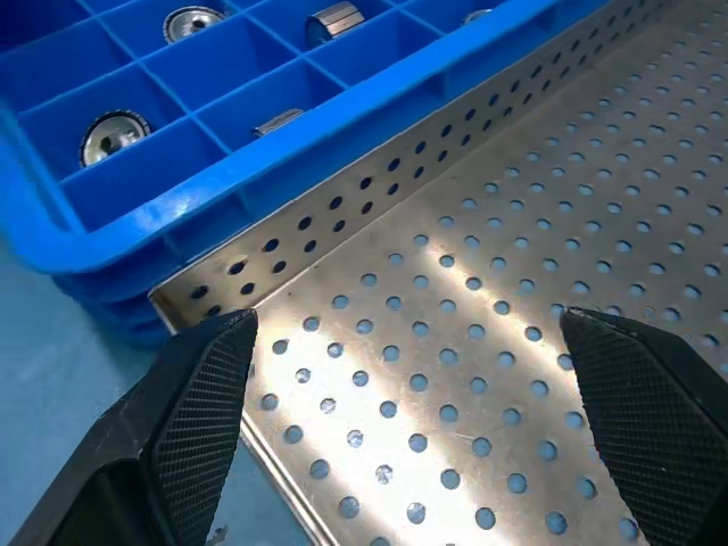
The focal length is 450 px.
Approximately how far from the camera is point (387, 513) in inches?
6.19

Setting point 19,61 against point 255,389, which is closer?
point 255,389

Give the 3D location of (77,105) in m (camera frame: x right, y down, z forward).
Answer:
(-0.124, -0.075, 0.198)

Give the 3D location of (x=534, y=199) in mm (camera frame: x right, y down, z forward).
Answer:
(89, -37, 226)

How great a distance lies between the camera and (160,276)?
5.94 inches

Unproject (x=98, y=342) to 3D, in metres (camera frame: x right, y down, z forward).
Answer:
(-0.108, 0.029, 0.186)

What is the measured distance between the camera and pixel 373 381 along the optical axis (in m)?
0.182

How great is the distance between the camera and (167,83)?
22.0 cm

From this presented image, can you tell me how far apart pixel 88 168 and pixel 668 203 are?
0.862 ft

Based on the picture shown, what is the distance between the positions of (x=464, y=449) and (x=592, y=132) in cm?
18.7

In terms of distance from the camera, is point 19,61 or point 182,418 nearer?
point 182,418

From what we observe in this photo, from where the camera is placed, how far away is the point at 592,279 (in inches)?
7.95

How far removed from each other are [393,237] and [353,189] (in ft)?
0.125

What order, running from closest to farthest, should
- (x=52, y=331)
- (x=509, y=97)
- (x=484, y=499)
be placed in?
1. (x=484, y=499)
2. (x=52, y=331)
3. (x=509, y=97)

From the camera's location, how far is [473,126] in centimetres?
22.4

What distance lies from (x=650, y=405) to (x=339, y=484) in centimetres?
11.8

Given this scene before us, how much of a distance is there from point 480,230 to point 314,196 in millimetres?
88

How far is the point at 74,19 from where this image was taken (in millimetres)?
250

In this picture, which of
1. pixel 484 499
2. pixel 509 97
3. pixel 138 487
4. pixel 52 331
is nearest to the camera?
pixel 138 487

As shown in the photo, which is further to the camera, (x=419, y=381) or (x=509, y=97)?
(x=509, y=97)

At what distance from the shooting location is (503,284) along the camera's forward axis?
0.202 metres

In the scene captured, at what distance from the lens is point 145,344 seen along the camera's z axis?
0.589 feet

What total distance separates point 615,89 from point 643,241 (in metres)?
0.111
